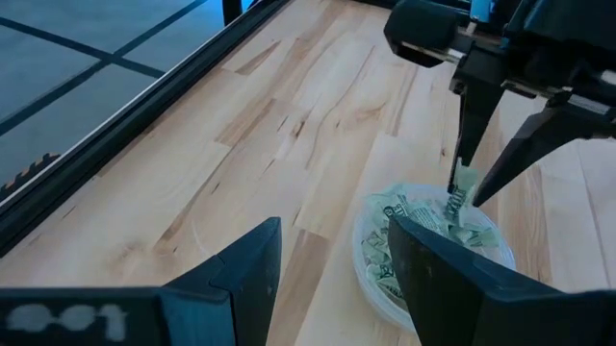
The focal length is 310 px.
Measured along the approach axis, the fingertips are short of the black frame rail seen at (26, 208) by 4.8 inches.
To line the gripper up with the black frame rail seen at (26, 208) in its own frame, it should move 9.2 inches left and 2.0 inches down.
